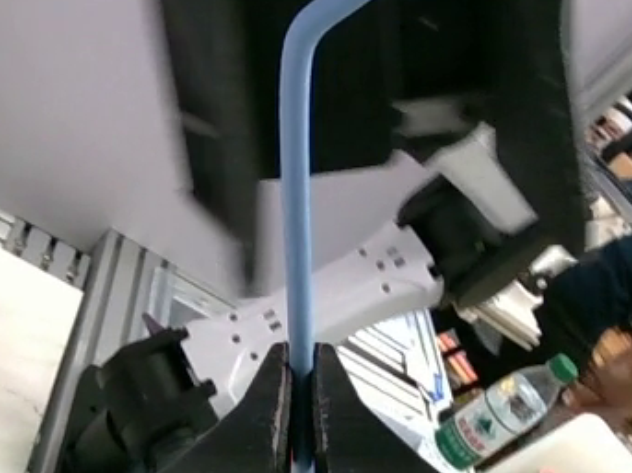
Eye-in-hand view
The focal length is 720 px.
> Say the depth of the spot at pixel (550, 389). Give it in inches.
approx. 33.7 inches
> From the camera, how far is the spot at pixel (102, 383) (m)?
approx. 0.511 metres
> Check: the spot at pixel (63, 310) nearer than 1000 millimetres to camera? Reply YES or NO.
YES
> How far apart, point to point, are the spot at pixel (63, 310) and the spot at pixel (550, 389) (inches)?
approx. 22.1 inches
